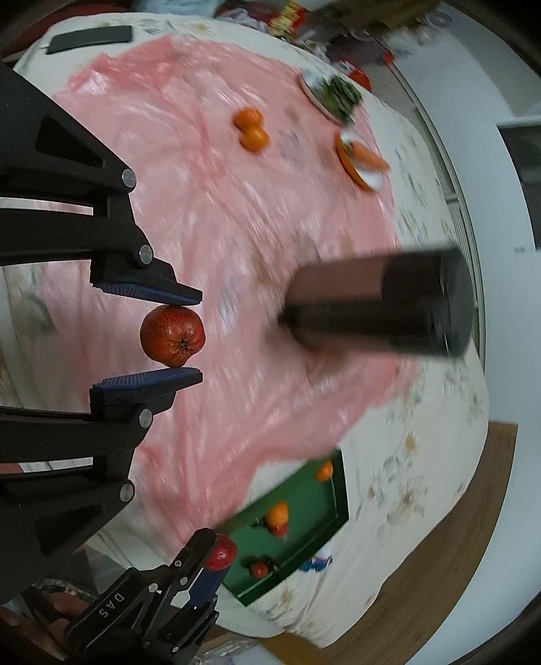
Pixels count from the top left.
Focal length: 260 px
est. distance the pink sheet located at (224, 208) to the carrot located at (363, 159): 397 millimeters
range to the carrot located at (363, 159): 438 millimeters
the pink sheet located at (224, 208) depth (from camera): 278 millimeters
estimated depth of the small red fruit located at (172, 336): 109 millimeters
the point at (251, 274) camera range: 307 millimeters
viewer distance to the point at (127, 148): 198 millimeters
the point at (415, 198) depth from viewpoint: 684 millimeters
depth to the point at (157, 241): 228 millimeters
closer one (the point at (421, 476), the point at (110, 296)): The point at (110, 296)
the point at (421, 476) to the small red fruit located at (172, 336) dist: 872 millimeters
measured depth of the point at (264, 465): 329 millimeters
